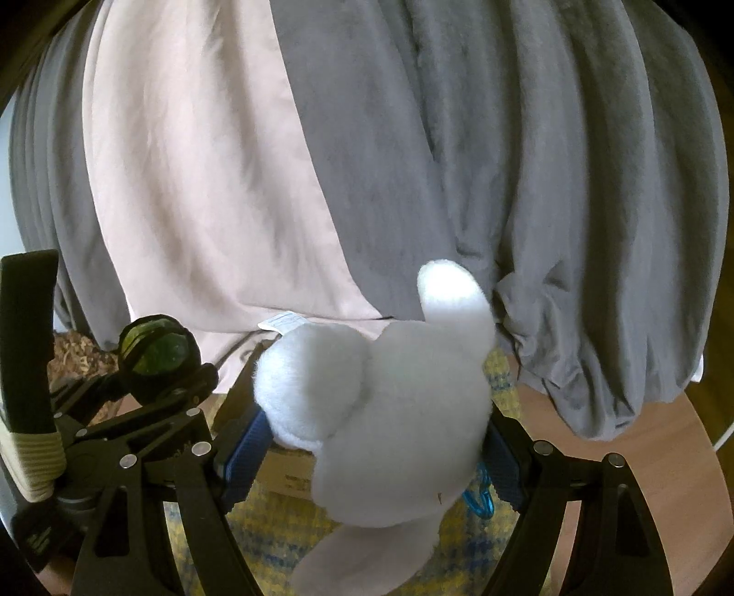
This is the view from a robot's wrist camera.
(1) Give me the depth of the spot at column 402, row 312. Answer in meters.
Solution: 0.487 meters.
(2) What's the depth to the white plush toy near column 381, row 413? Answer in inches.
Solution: 3.3 inches.
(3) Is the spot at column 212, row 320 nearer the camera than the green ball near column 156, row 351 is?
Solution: No.
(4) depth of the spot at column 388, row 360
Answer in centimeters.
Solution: 9.2 centimeters.
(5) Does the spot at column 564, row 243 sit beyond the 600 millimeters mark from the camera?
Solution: No.
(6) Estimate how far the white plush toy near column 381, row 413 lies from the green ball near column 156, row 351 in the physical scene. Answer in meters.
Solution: 0.137 meters.
